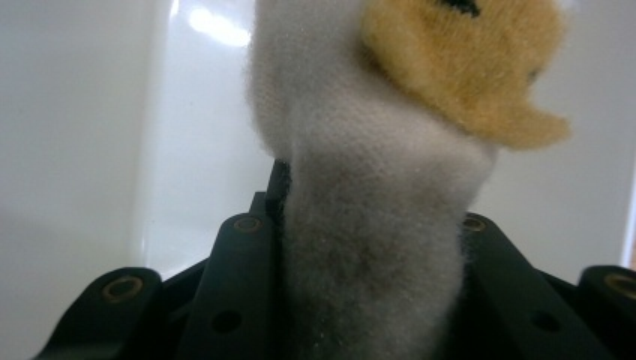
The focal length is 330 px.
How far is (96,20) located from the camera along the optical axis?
0.162 metres

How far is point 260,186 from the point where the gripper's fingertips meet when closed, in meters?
0.085

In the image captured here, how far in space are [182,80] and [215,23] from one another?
1.42 inches

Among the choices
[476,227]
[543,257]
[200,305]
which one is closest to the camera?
[200,305]

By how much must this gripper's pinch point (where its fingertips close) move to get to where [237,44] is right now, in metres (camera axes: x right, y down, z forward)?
(-0.054, -0.077, 0.067)

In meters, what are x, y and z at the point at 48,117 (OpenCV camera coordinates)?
(-0.133, -0.031, 0.159)

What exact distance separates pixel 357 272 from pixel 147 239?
0.151 m

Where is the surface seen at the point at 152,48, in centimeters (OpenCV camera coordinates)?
(-8.7, -6.9, 16.9)

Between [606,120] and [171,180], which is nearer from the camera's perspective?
[171,180]

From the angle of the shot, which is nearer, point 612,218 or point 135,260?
point 135,260

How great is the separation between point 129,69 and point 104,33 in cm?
2.0

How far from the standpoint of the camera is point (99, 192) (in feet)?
0.547

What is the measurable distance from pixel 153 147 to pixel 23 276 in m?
0.089

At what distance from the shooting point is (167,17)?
171mm

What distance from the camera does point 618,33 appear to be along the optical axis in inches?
8.86

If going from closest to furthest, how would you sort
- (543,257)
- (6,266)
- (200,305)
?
(200,305), (6,266), (543,257)

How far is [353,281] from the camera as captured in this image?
0.203 feet

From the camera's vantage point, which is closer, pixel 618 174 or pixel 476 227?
pixel 476 227

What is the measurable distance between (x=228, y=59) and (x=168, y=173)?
7.0 cm

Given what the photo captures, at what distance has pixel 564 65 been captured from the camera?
21.8 centimetres

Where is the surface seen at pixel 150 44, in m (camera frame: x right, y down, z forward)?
(-0.087, -0.071, 0.169)

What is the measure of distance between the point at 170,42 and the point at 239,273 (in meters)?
0.155

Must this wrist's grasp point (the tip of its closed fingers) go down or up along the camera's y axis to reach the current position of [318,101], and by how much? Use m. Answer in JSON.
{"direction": "up", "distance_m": 0.017}

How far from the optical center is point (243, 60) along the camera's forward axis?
180mm

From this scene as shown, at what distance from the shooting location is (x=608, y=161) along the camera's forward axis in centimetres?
22.9

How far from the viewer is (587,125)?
0.735 feet

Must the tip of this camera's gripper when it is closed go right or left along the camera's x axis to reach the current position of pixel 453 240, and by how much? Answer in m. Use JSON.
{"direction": "right", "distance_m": 0.017}
